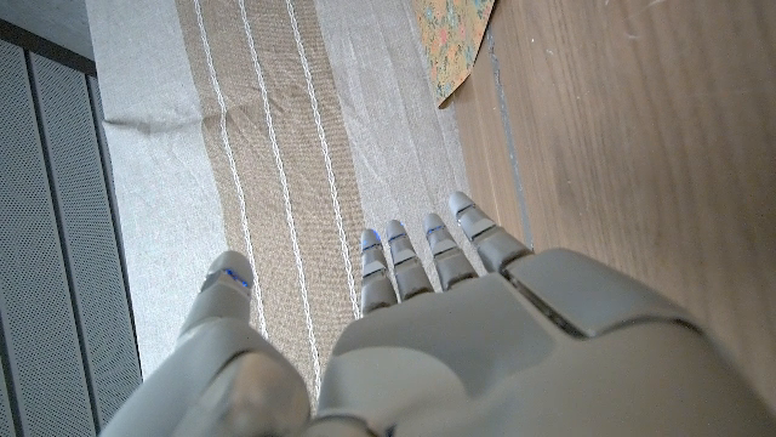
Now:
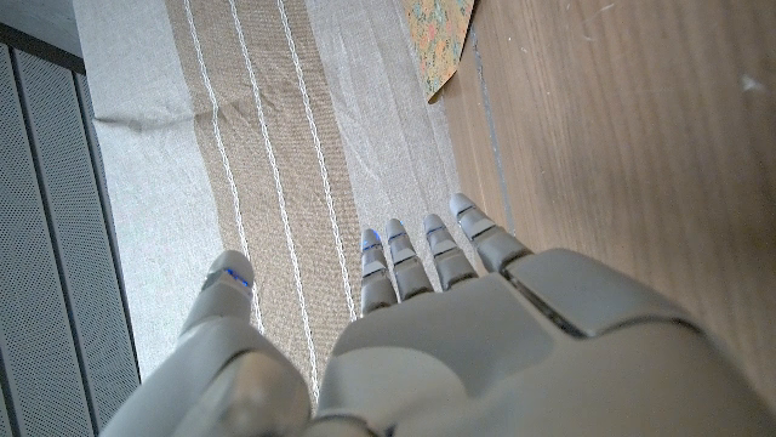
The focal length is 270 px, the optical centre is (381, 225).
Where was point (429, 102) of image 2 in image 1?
[440, 107]
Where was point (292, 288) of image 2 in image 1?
[297, 294]
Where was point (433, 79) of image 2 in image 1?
[444, 84]
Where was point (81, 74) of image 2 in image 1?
[94, 77]
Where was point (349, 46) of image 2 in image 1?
[359, 50]
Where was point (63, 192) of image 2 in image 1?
[73, 194]
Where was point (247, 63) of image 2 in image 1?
[256, 66]
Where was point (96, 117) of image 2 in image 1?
[106, 119]
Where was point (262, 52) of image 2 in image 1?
[271, 56]
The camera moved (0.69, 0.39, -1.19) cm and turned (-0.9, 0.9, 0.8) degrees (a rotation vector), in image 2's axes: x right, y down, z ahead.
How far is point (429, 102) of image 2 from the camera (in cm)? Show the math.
Match in image 1: (440, 107)
Lens distortion: small, but non-square pixels can throw off triangulation
Estimated depth: about 53.7 cm
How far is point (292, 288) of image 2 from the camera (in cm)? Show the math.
Match in image 1: (297, 294)
Lens distortion: small
Without the rotation = (297, 294) rotated by (0.9, -0.9, -0.8) degrees = (294, 291)
Disparity in y = 291 - 288 = 3 px, too small to triangulate
Estimated depth: about 59.9 cm
